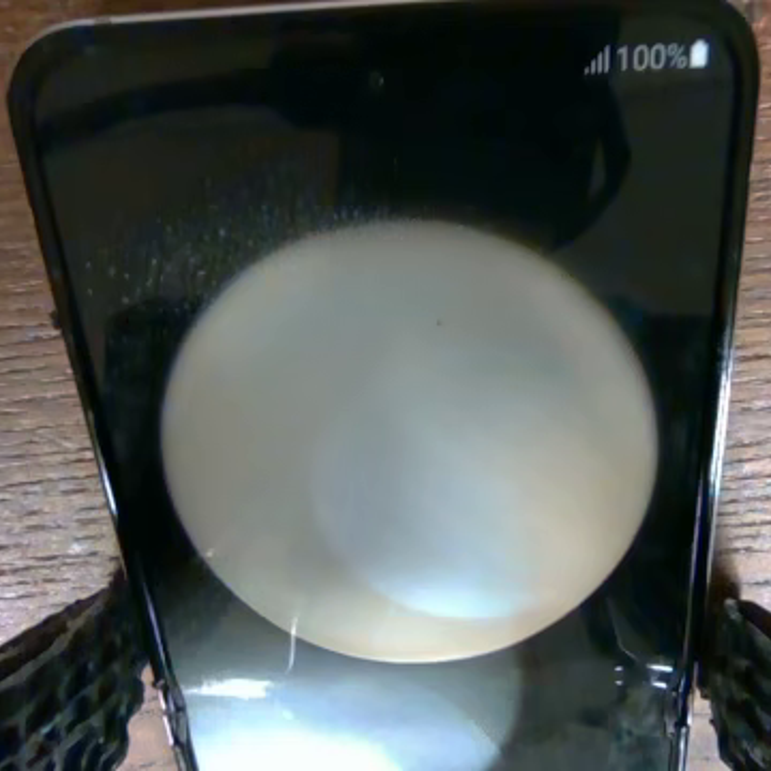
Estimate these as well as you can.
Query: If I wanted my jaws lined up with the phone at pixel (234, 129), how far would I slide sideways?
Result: left: 20 mm
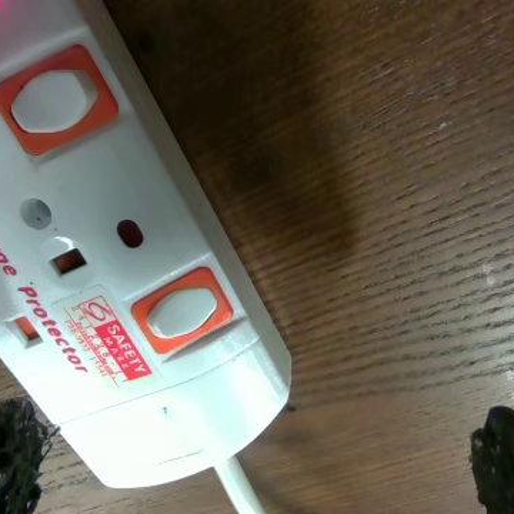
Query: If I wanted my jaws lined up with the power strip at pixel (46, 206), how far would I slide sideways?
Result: left: 48 mm
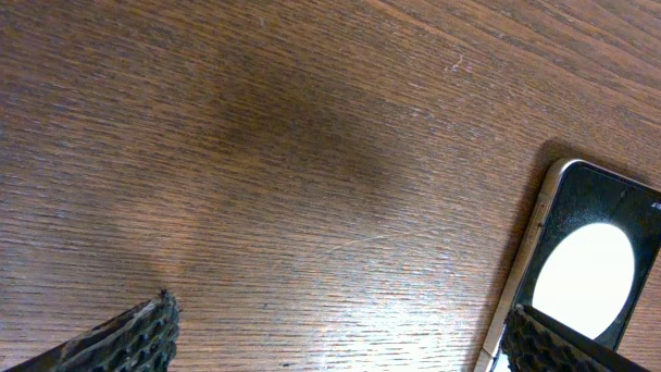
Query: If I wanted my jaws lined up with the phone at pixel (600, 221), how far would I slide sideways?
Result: right: 103 mm
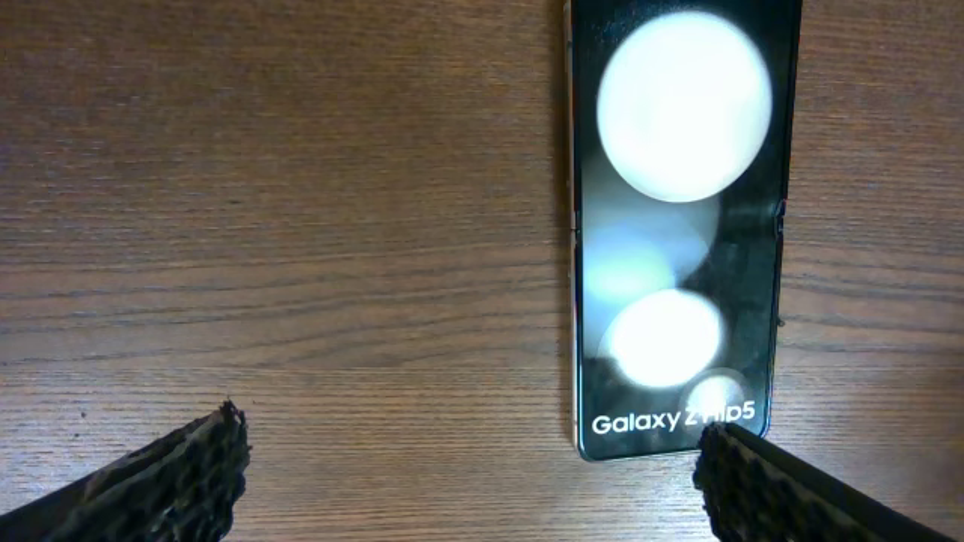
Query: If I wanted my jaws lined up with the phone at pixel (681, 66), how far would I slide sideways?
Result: right: 61 mm
